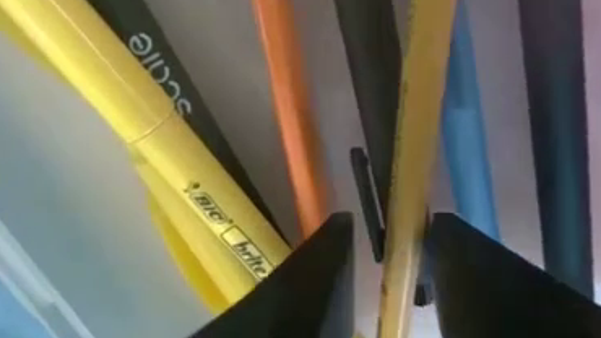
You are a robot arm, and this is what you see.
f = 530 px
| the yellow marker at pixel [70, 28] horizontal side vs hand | left |
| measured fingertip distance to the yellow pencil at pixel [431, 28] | 4.6cm |
